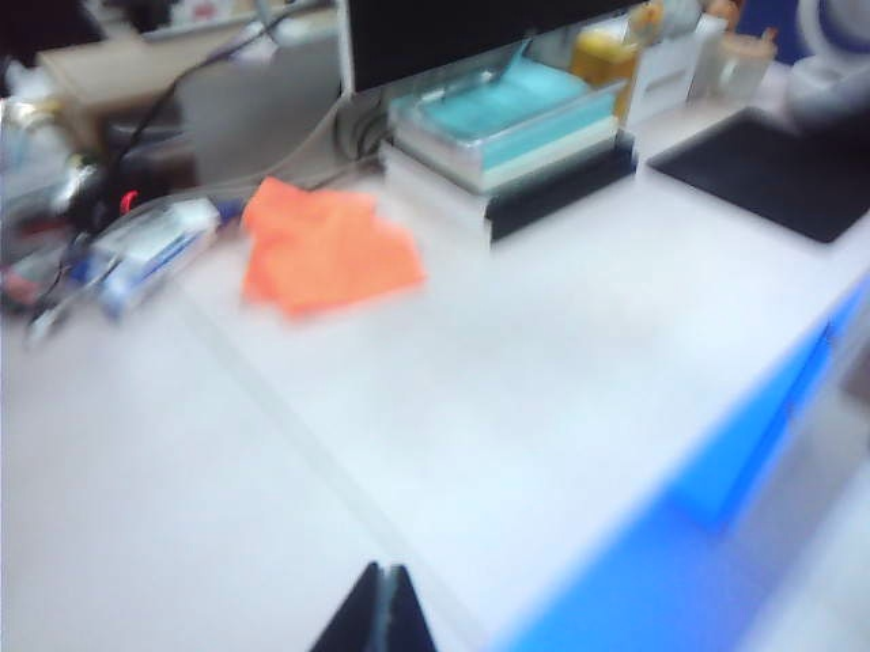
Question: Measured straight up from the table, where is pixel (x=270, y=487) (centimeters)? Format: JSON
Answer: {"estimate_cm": 0.0}

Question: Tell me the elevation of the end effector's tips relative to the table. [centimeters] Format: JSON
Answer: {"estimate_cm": 33.7}

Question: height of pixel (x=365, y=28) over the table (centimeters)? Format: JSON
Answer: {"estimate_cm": 24.2}

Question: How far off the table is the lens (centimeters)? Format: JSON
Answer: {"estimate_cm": 42.9}

